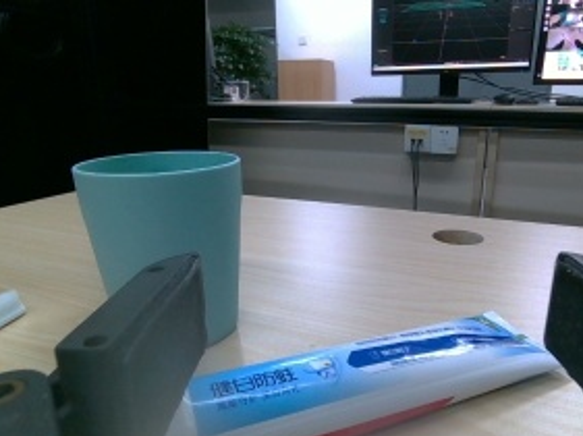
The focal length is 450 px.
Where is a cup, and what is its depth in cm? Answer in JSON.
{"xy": [160, 231], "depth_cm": 21.4}
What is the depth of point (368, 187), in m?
1.585
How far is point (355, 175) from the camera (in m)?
1.587
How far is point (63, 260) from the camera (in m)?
0.386
